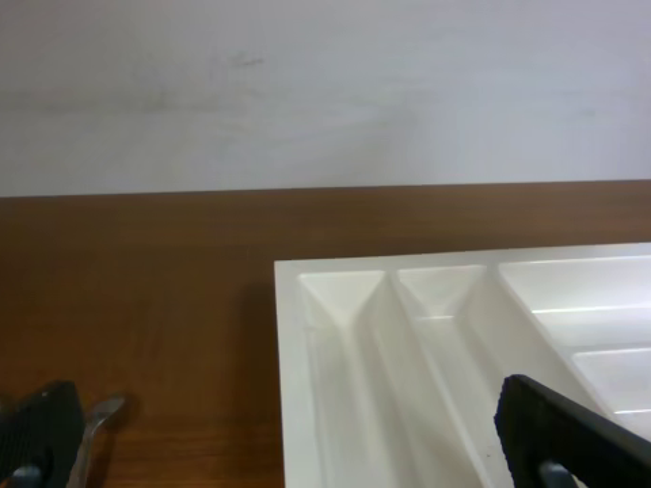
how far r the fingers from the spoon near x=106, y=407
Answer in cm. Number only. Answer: 24.7
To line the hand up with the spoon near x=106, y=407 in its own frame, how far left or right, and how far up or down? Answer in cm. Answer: left: 12.6, down: 15.6
